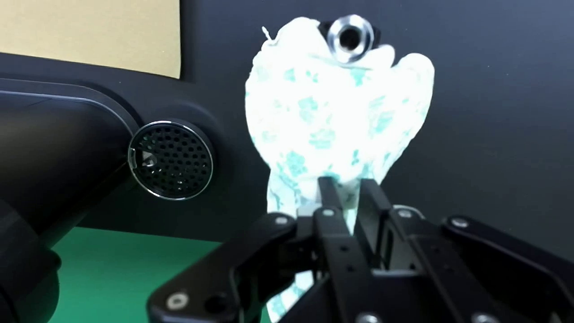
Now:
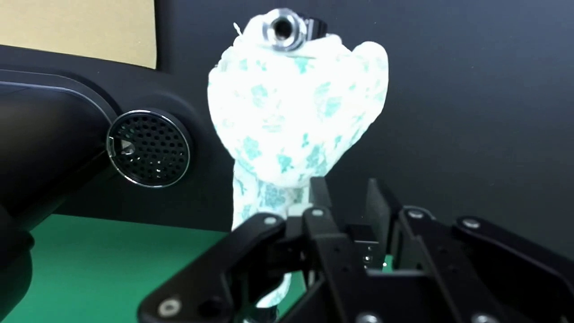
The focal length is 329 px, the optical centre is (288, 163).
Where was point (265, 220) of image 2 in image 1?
on the gripper
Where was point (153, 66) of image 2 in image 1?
[177, 76]
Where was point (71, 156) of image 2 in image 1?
[93, 170]
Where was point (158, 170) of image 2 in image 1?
[179, 182]
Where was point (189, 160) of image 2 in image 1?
[212, 172]
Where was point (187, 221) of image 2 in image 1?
[208, 235]
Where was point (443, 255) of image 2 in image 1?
on the gripper
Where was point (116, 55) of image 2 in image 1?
[138, 64]
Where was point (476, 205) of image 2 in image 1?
[512, 217]
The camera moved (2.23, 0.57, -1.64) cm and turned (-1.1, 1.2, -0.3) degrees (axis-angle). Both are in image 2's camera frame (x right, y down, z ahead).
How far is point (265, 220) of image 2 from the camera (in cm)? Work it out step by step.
Match in image 1: it moves with the camera, so can't triangulate
Estimated depth ≈ 11.9 cm
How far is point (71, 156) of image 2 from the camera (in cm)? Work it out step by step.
Match in image 1: (93, 170)
Lens distortion: small
Without the rotation = (93, 170) rotated by (1.1, -1.2, 0.3) degrees = (84, 163)
Disparity in x = 84 - 71 = 13 px
Pixels from centre = 84 - 288 = -204 px
Depth = (focal length · move right - pixels from centre · move ahead) / disparity = (329 · 2.23 - (-204) · (-1.64)) / 13 = (733.67 - 334.56) / 13 = 399.11 / 13 = 30.7 cm
